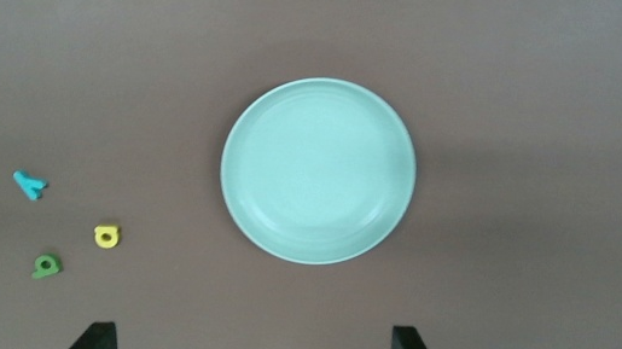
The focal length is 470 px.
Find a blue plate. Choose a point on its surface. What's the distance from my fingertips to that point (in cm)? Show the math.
Where the fingertips would meet: pixel (258, 336), depth ≈ 16.4 cm
Blue plate: pixel (319, 155), depth ≈ 49.5 cm
Ahead = object depth - fingertip depth = 49.5 - 16.4 = 33.1 cm
Right of the fingertips ≈ 4.3 cm
Down from the fingertips ≈ -7.1 cm
Distance = √(ahead² + right² + down²) = √(33.1² + 4.3² + (-7.1)²) = 34.1 cm
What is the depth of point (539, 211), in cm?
51.5
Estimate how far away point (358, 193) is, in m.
0.506
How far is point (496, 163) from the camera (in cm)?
50.2
